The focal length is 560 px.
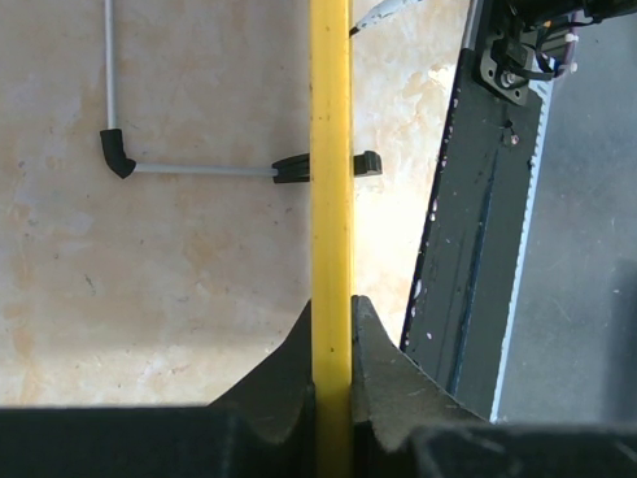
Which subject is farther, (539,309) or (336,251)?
(539,309)

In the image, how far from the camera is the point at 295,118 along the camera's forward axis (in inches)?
14.42

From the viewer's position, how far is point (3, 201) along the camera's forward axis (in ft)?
0.874

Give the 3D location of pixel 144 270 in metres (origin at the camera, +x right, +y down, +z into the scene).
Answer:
(-0.094, 0.017, 0.307)

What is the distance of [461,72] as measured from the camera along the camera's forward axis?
46.6cm

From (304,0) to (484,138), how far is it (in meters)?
0.203

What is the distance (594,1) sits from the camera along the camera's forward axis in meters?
0.421

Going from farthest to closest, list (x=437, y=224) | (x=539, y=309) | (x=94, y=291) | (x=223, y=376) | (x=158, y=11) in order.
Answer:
(x=539, y=309)
(x=437, y=224)
(x=223, y=376)
(x=158, y=11)
(x=94, y=291)

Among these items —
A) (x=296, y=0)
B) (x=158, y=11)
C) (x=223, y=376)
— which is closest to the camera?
(x=158, y=11)

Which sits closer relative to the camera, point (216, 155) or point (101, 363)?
point (101, 363)

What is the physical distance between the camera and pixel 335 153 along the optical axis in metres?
0.086

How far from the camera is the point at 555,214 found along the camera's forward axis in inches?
21.51

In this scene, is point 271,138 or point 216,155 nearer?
point 216,155

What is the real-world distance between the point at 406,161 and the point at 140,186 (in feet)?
0.680

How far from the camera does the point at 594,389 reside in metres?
0.590

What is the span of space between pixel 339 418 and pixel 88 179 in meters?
0.248

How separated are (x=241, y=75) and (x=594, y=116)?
1.415ft

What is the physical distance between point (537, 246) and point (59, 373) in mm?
422

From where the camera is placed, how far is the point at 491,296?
48.3cm

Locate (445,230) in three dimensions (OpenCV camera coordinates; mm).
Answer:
(104, -7, 453)

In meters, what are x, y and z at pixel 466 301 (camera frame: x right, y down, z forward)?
(0.124, 0.053, 0.466)

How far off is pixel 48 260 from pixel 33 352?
0.045 metres

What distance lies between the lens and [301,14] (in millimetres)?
369
